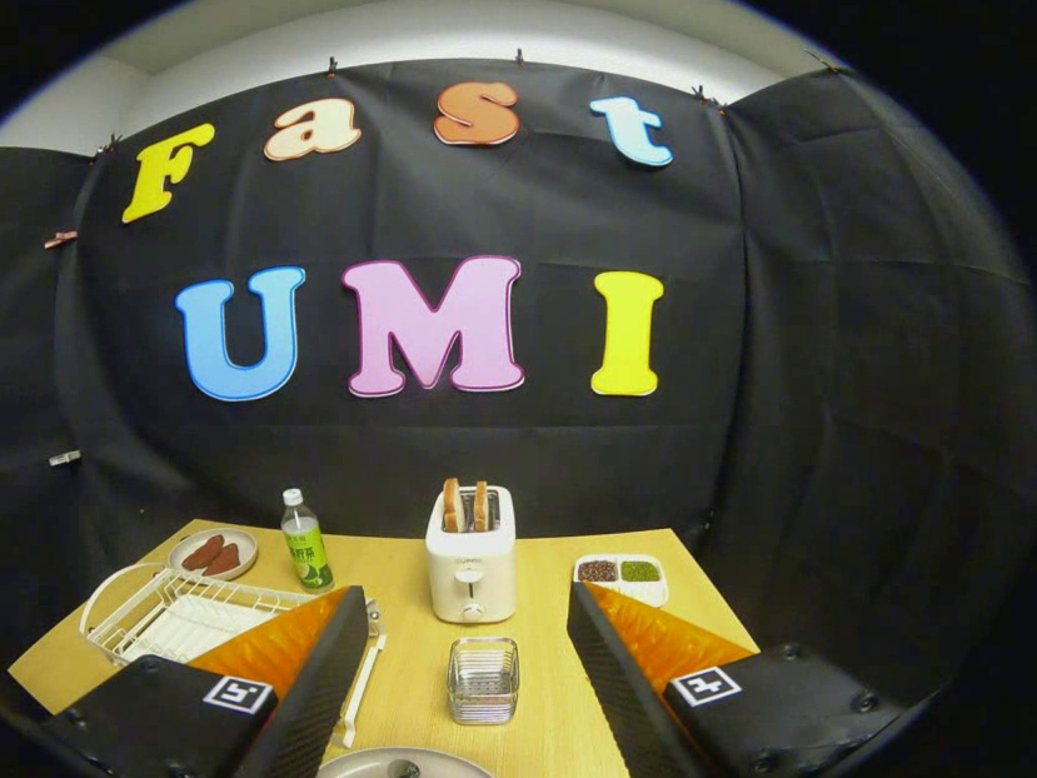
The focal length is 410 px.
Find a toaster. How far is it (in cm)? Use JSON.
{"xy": [472, 553], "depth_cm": 49.7}
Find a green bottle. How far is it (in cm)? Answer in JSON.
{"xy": [305, 540], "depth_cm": 57.0}
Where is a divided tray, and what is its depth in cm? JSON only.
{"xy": [619, 572], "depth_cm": 62.2}
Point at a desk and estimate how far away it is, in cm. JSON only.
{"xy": [553, 728], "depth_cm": 33.3}
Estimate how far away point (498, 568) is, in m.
0.503
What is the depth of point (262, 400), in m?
0.775
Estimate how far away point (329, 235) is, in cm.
69.8
